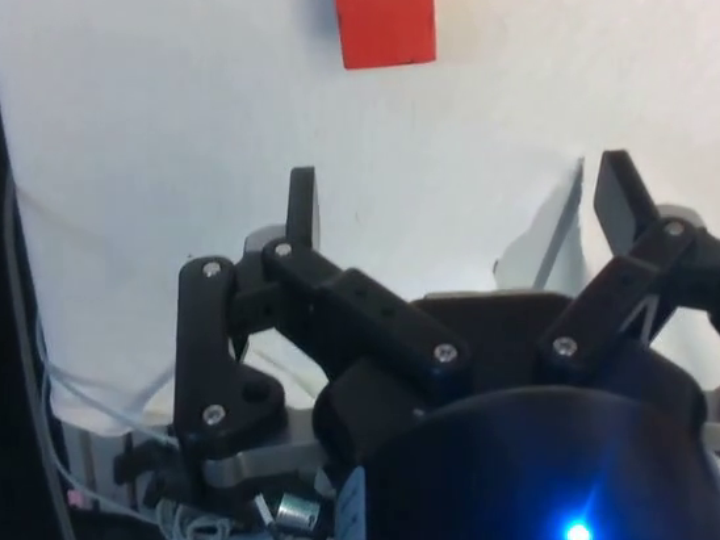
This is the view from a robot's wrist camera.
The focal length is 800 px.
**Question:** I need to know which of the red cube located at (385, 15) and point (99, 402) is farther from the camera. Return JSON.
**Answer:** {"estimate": "point (99, 402)"}

